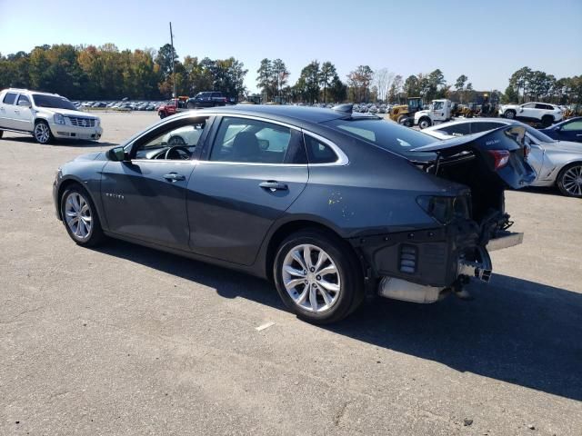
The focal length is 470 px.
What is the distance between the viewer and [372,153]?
3.54m

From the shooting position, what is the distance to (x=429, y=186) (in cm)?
327

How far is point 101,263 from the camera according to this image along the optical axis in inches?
198

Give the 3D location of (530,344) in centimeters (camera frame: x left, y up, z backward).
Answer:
(-180, -95, -356)

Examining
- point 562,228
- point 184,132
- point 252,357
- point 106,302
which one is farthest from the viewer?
point 562,228

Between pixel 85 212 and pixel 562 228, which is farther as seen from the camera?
pixel 562 228

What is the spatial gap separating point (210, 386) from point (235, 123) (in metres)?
2.33

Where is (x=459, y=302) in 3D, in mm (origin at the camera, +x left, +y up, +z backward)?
(-1537, -766, -4316)

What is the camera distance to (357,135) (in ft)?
12.3

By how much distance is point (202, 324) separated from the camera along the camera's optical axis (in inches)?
147

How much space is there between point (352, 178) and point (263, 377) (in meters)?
1.53

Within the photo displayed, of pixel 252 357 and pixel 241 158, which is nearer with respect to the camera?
pixel 252 357

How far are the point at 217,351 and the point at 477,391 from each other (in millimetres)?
1732

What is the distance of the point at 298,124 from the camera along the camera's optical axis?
3.91m

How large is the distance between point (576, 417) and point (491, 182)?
1.76 m

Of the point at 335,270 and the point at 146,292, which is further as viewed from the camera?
the point at 146,292

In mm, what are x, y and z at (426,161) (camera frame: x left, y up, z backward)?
(-963, 405, -3379)

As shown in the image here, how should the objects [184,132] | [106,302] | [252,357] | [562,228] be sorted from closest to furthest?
[252,357] → [106,302] → [184,132] → [562,228]

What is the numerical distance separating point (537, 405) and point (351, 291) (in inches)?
53.6

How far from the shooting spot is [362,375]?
310 cm

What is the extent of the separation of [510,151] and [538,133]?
26.1ft

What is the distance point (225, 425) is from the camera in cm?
259

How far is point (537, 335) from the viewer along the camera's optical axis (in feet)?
12.2
